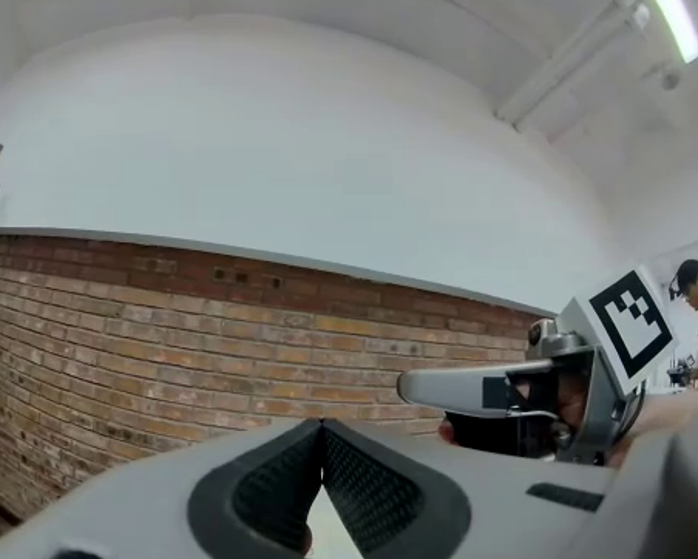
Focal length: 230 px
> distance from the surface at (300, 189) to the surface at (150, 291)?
60.2cm
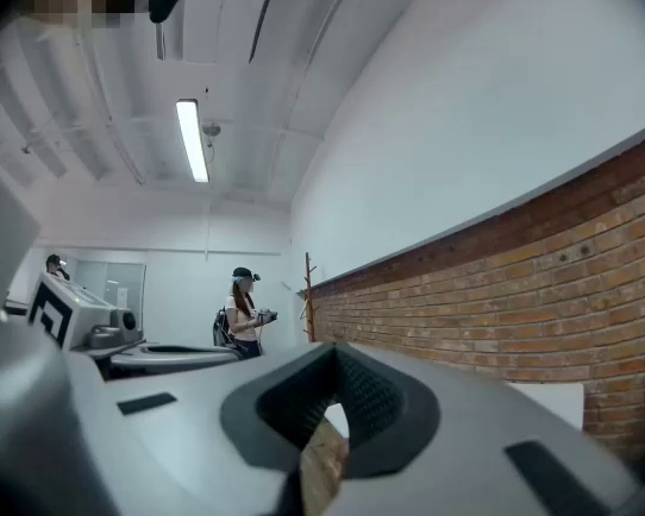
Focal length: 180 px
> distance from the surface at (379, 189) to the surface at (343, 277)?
95.4cm
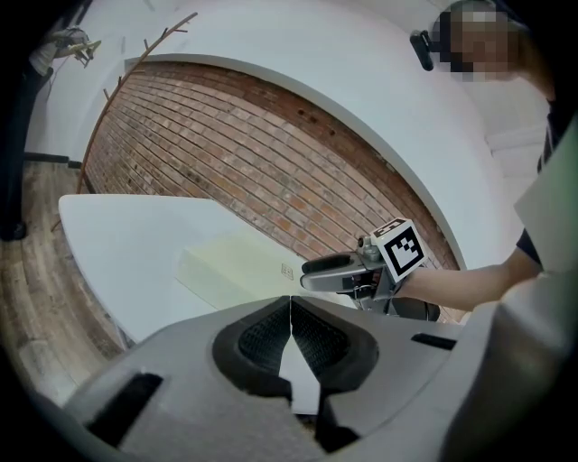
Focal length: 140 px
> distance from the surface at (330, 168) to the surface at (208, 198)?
63.5cm
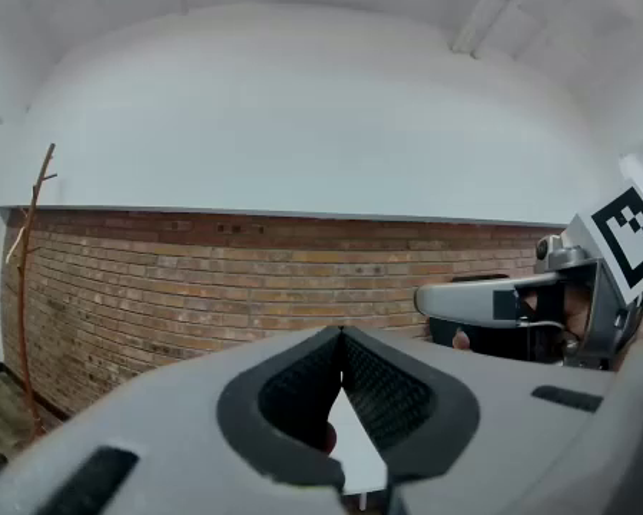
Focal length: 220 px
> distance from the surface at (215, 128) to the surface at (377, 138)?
76.4cm
